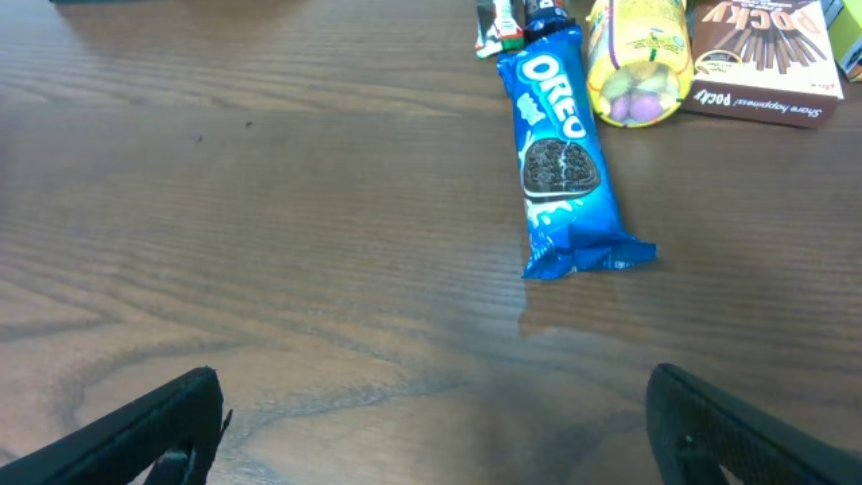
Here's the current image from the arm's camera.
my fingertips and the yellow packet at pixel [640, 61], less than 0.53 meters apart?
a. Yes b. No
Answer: a
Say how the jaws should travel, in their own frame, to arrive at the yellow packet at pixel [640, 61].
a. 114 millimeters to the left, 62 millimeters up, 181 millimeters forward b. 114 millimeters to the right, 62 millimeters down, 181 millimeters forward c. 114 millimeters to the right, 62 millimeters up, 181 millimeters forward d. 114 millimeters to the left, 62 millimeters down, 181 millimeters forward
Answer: c
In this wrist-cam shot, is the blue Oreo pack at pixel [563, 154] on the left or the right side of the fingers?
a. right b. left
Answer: a
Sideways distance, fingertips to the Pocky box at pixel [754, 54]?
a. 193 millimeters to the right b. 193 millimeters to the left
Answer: a
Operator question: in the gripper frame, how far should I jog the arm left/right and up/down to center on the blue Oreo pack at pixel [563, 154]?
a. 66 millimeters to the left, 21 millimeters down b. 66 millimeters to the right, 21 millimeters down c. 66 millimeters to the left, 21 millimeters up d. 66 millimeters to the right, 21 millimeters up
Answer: d
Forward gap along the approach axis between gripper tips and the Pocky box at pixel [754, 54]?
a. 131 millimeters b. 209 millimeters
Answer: b
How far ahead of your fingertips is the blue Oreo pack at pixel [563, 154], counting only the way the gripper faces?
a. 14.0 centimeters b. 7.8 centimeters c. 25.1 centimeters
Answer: a
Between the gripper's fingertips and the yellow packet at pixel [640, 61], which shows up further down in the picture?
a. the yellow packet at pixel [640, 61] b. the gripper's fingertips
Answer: b
